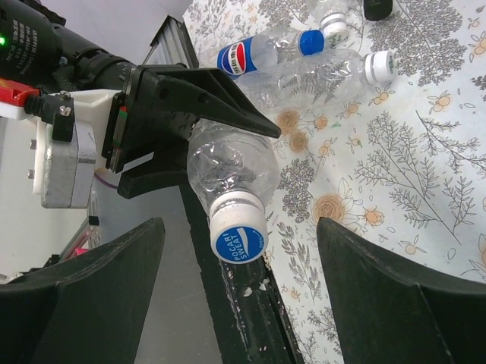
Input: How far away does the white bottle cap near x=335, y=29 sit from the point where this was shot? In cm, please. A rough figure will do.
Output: 36
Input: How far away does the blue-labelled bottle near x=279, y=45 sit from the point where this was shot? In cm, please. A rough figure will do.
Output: 39
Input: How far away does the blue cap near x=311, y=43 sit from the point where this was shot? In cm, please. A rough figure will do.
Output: 37
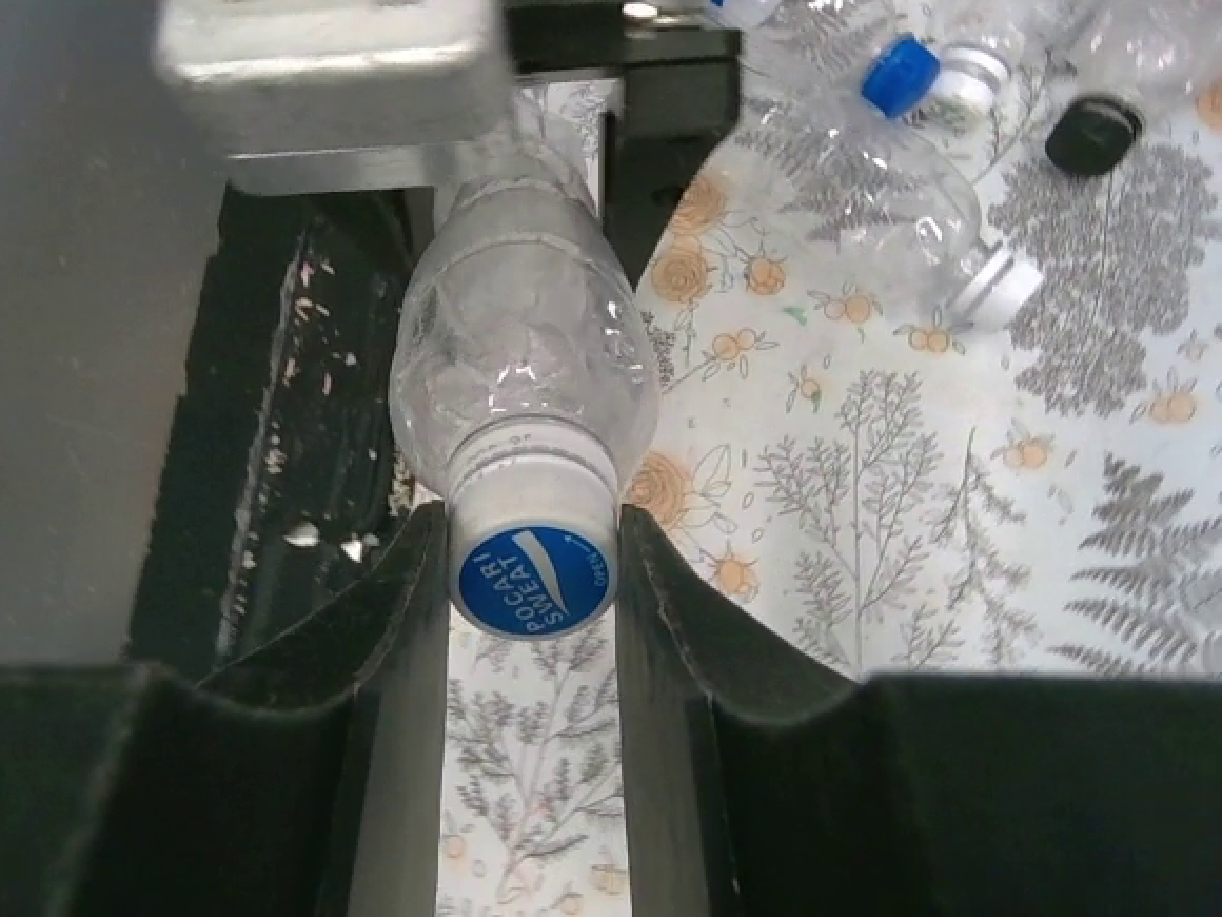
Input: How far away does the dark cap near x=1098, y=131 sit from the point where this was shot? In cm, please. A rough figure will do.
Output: 33
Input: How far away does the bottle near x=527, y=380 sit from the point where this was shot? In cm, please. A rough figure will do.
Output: 15
